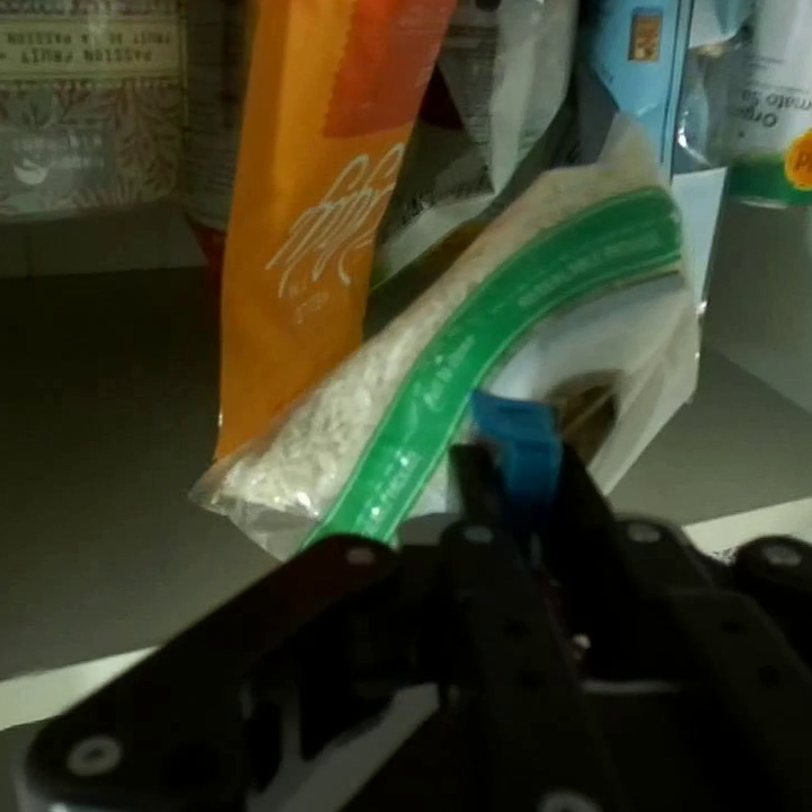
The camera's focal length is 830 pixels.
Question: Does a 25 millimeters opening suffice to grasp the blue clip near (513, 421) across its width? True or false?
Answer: True.

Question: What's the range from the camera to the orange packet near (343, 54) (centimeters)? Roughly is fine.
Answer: It's 23 centimeters away.

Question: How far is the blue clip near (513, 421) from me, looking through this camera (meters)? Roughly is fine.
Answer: Approximately 0.16 meters.

